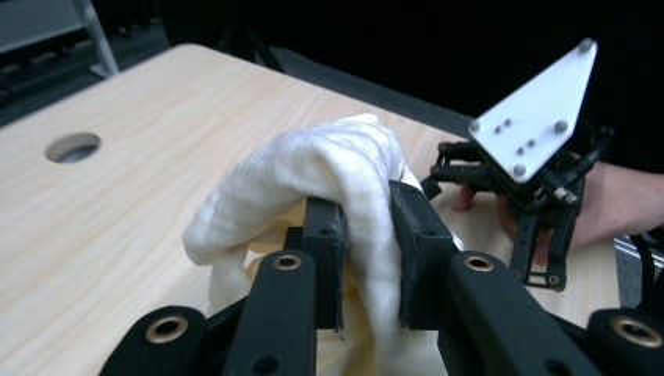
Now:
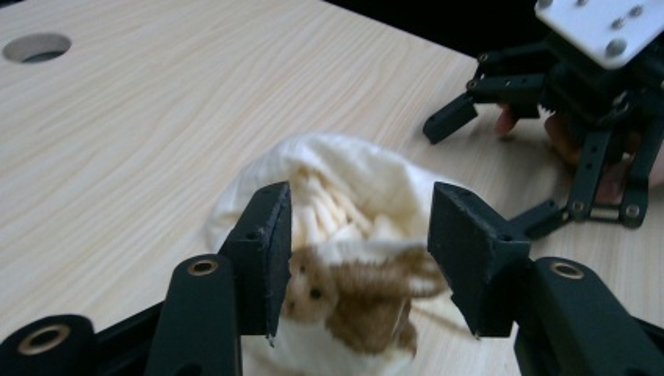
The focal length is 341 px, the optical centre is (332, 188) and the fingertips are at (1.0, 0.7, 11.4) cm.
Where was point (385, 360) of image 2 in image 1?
out of view
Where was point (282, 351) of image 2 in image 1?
out of view
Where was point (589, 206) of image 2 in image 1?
[525, 274]
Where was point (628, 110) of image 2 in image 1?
[545, 201]
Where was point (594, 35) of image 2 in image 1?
[506, 157]
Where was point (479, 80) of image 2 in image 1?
[441, 166]
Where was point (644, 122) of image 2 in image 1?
[559, 209]
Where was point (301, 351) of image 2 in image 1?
out of view
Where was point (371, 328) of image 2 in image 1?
out of view
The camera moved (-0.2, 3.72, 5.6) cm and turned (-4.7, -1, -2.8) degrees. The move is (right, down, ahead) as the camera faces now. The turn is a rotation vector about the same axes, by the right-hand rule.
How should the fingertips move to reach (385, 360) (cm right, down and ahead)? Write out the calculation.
Match in image 1: out of view, so can't triangulate
Estimated depth ≈ 14.8 cm
Right of the camera = (x - centre x) · depth / focal length = (385 - 332) · 14.8 / 341 = 2.3 cm
Down from the camera = (y - centre y) · depth / focal length = (360 - 188) · 14.8 / 341 = 7.5 cm
Offset = (right, down, depth) - fingertips = (2.3, 7.5, 14.8) - (1.0, 0.7, 11.4) = (1.3, 6.8, 3.4) cm
Would the fingertips close on that exact spot? no
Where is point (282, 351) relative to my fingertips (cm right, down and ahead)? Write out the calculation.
Match in image 1: out of view, so can't triangulate
Estimated depth ≈ 15.9 cm
Right of the camera = (x - centre x) · depth / focal length = (282 - 332) · 15.9 / 341 = -2.3 cm
Down from the camera = (y - centre y) · depth / focal length = (351 - 188) · 15.9 / 341 = 7.6 cm
Offset = (right, down, depth) - fingertips = (-2.3, 7.6, 15.9) - (1.0, 0.7, 11.4) = (-3.3, 6.9, 4.5) cm
Would the fingertips close on that exact spot? no
